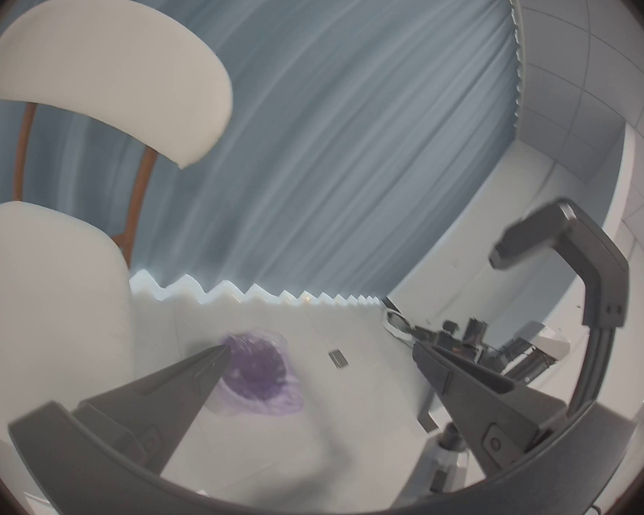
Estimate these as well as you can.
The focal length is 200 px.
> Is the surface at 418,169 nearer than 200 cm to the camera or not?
Yes.
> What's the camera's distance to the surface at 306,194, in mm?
773 mm.
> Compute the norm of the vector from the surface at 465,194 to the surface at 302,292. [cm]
173.9 cm.
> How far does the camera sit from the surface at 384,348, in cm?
150.3 cm.
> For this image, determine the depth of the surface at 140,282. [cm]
60.9 cm.
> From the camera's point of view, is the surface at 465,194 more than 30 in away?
Yes.
